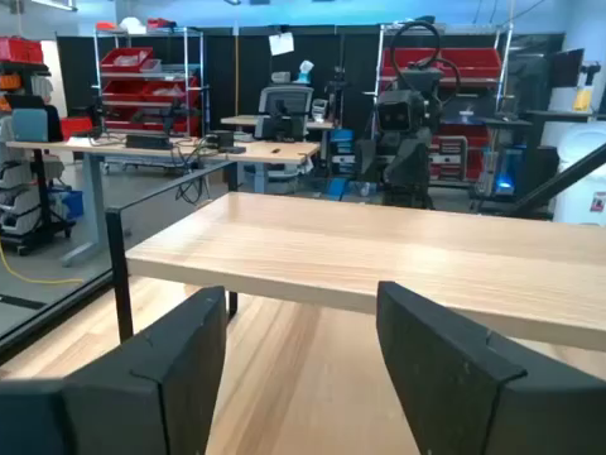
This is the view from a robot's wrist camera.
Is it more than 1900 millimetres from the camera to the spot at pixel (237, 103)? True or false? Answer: True
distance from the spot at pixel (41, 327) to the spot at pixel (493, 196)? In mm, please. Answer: About 4137 millimetres
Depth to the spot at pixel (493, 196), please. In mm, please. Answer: About 3981 millimetres
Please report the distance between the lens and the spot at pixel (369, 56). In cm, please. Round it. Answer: About 440 centimetres
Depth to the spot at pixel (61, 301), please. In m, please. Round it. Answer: About 0.44 metres
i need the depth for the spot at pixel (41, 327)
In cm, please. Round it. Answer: About 41 centimetres
